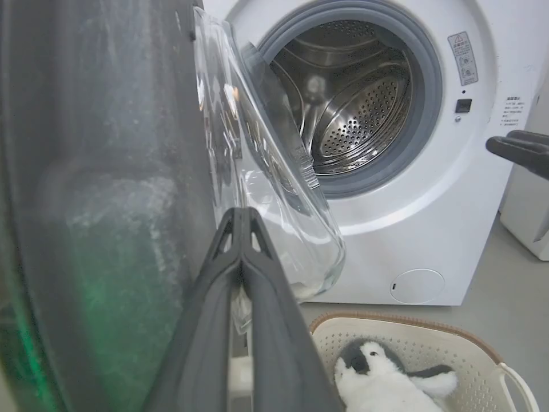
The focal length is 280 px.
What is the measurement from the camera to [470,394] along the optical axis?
18.12 inches

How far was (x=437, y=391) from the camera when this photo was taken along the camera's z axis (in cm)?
46.7

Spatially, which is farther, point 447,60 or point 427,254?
point 427,254

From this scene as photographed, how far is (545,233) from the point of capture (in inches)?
31.33

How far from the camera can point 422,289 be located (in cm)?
65.7

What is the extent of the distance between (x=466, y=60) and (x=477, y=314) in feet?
1.866

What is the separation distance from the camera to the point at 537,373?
1.838 ft

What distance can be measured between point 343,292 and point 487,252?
1.674 ft

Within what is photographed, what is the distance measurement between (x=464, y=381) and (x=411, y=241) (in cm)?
24.8

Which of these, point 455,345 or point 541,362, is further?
point 541,362

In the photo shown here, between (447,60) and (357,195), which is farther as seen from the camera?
(357,195)

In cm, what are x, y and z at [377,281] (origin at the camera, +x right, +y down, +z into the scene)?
(22.7, 16.9, 65.3)

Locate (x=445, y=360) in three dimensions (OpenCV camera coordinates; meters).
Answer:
(0.291, 0.263, 0.497)

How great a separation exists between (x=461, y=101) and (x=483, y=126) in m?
0.057

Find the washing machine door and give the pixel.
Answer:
(113,172)

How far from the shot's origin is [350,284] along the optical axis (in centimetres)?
66.4

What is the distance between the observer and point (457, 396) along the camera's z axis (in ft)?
1.560

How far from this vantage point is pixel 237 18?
42.4 centimetres
